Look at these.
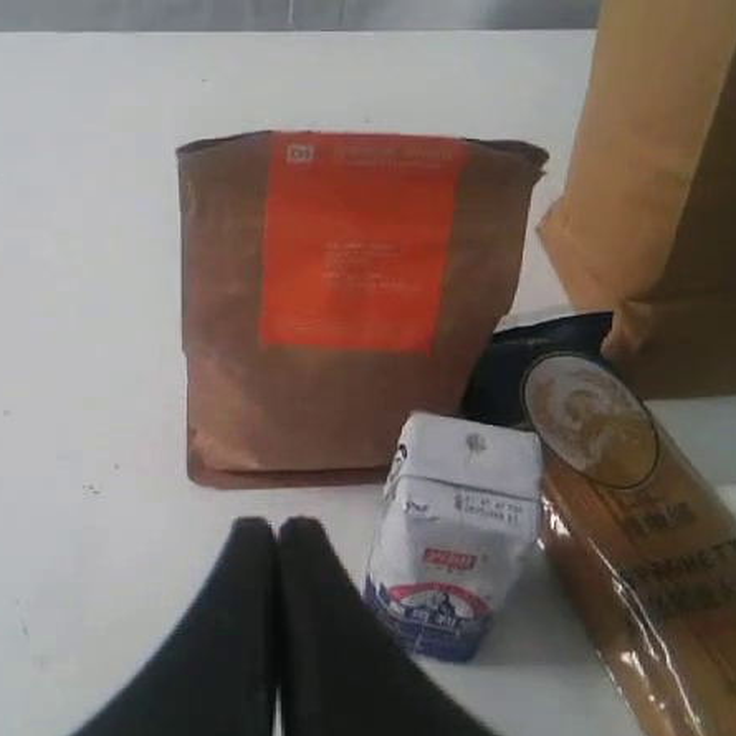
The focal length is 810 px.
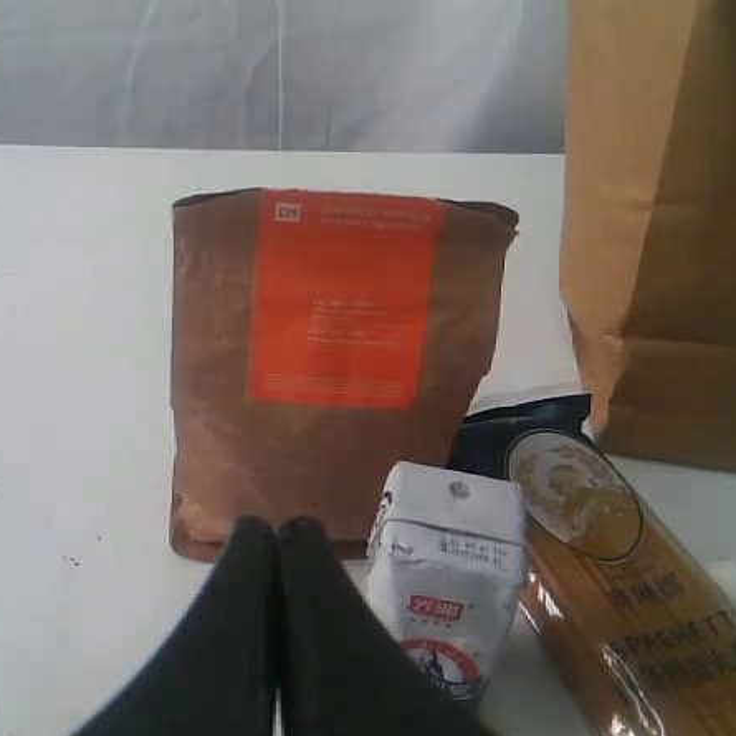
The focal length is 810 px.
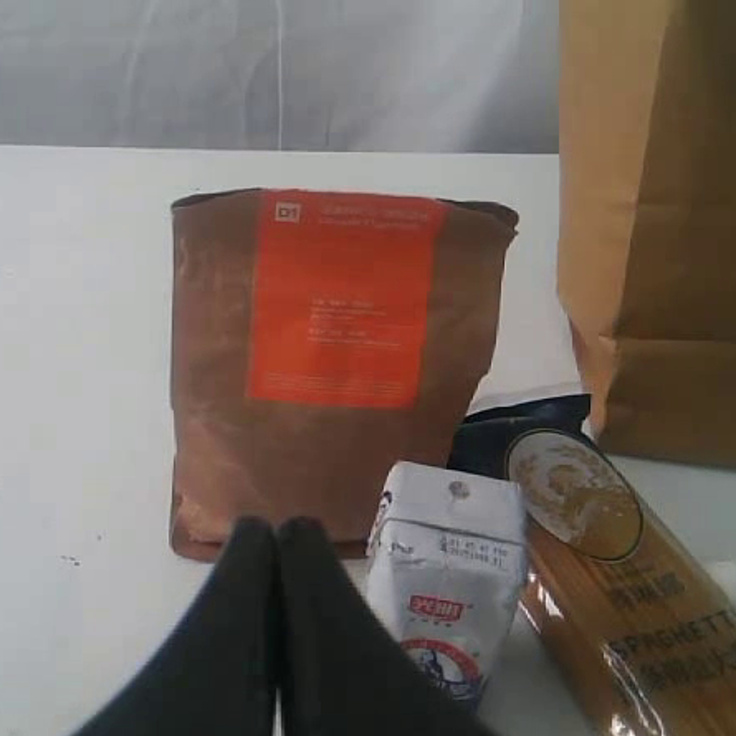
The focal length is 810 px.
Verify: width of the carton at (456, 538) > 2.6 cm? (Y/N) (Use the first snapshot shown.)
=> Y
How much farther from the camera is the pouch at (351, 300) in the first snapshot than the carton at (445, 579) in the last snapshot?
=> 4.5 cm
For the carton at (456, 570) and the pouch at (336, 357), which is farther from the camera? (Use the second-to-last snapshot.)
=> the pouch
